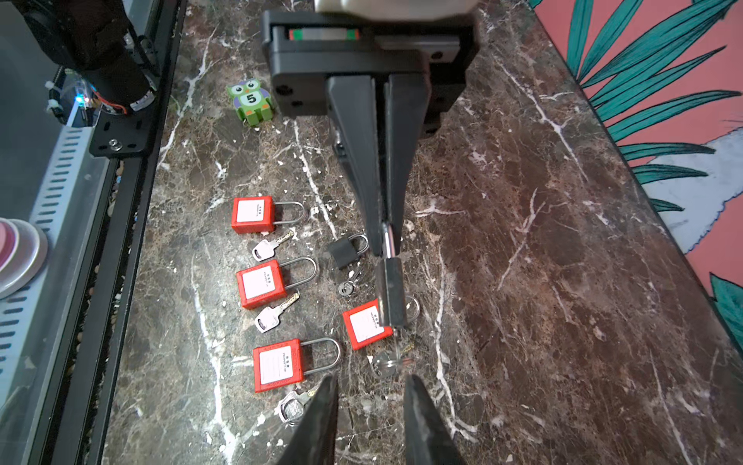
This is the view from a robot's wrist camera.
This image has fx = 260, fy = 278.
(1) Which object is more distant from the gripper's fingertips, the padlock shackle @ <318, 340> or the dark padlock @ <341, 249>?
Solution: dark padlock
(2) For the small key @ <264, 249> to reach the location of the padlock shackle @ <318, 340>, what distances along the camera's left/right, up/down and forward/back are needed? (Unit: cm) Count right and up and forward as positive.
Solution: +7.5, -8.9, -4.3
